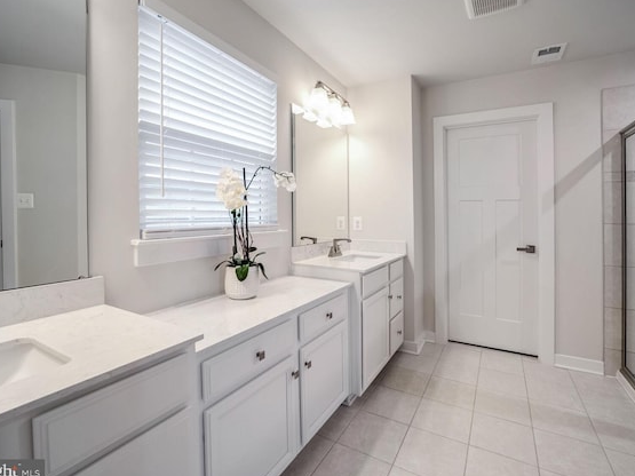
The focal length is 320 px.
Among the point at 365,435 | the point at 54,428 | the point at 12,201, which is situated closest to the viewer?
the point at 54,428

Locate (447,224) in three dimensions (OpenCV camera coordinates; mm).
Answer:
(1219, -121, 2928)

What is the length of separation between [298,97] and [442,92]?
4.80ft

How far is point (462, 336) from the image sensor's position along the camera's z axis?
9.56ft

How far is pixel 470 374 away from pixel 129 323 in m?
2.34

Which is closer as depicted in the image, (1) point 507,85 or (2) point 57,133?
(2) point 57,133

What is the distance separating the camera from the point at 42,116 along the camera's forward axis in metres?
1.10

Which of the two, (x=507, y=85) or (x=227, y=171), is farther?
(x=507, y=85)

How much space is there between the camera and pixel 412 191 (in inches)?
105

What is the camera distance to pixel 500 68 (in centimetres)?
254

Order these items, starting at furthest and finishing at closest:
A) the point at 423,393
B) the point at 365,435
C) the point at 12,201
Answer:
1. the point at 423,393
2. the point at 365,435
3. the point at 12,201

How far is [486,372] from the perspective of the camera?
240cm

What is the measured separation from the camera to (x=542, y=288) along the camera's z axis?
99.0 inches

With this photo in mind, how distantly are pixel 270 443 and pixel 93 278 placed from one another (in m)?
0.92

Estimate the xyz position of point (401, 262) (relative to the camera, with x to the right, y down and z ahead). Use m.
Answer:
(0.69, 0.20, 2.59)

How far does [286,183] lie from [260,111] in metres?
0.49

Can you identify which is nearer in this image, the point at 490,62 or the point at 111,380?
the point at 111,380

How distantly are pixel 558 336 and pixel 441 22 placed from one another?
247 cm

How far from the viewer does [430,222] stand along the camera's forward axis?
116 inches

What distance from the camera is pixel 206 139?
1.64 m

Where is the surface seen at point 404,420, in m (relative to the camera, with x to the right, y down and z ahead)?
(0.52, 1.08, 1.86)

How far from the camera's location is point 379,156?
9.18 ft

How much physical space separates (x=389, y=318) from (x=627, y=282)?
172cm
